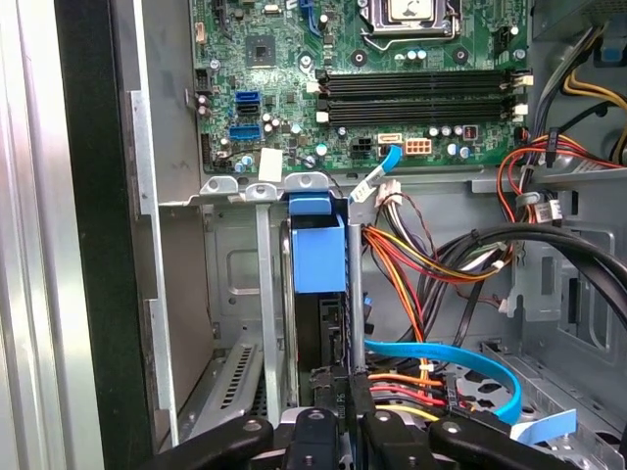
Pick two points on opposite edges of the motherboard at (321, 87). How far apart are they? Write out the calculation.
True size ≈ 24.6 cm
Edge pixels: (195, 87), (525, 87)
Size in pixels = 525 - 195 = 330 px
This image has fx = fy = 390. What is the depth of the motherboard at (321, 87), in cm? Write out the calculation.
Depth = focal length × true size / size in pixels = 390 × 24.6 / 330 = 29.1 cm
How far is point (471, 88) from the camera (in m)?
0.286
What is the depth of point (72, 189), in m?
0.312
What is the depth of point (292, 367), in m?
0.169
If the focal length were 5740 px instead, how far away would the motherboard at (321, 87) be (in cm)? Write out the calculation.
Depth = focal length × true size / size in pixels = 5740 × 24.6 / 330 = 427.9 cm
